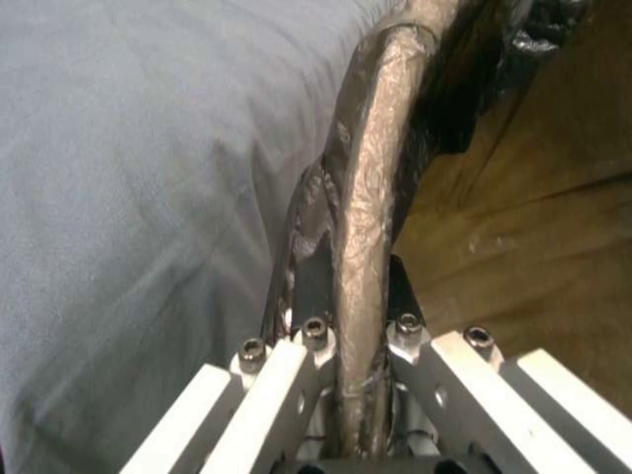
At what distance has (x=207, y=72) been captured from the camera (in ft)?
0.625

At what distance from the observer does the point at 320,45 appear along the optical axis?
9.63 inches

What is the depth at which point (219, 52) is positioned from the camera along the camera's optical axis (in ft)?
0.674

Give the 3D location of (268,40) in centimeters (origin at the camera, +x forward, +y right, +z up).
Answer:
(23.1, -3.3, 10.8)

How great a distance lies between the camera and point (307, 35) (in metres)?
0.249

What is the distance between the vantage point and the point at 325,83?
22.3 centimetres

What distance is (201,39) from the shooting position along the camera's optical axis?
0.212 m

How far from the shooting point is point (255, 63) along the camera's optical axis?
20.8 centimetres

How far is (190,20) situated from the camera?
8.88 inches

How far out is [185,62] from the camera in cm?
19.2
